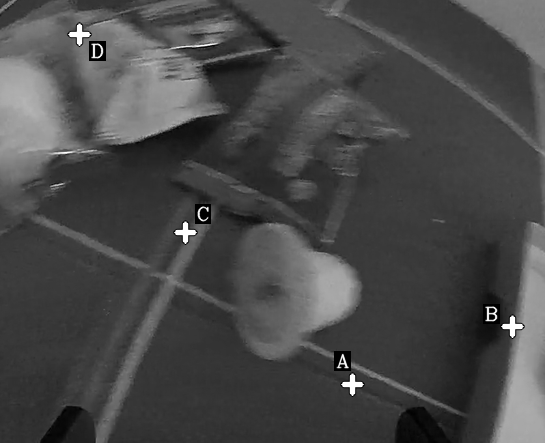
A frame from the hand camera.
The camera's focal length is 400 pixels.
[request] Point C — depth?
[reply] 16 cm
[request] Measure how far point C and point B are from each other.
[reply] 15 cm
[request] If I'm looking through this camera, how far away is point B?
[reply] 16 cm
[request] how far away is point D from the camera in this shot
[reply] 14 cm
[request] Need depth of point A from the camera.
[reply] 15 cm
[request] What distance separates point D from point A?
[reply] 19 cm
